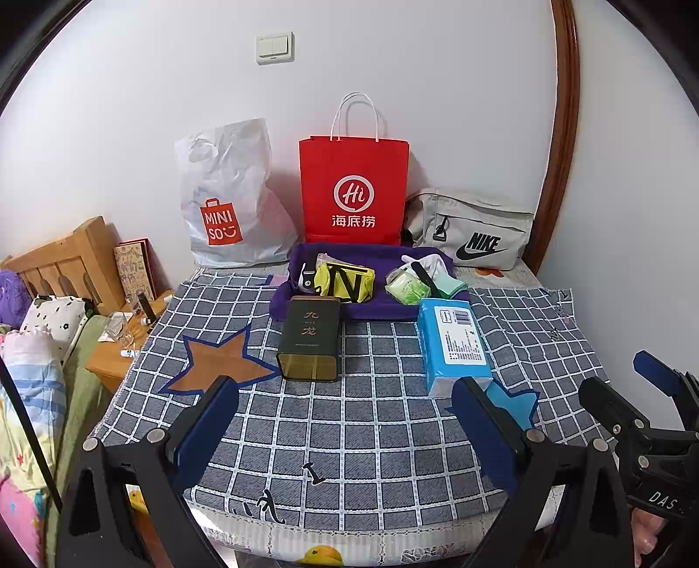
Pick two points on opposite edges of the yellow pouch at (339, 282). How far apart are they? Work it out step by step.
True size ≈ 10.7 cm
Endpoints: (314, 278), (372, 287)
Size in pixels = sqrt((372 - 314)^2 + (287 - 278)^2) = 59 px
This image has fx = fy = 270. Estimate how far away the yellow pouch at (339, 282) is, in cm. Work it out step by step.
Depth = focal length * true size / size in pixels = 270 * 10.7 / 59 = 49.0 cm
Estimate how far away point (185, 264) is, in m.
0.766
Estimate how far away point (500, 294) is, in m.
0.545
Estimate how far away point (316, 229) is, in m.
0.603
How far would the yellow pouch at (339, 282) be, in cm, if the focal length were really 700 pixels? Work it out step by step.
Depth = focal length * true size / size in pixels = 700 * 10.7 / 59 = 126.9 cm
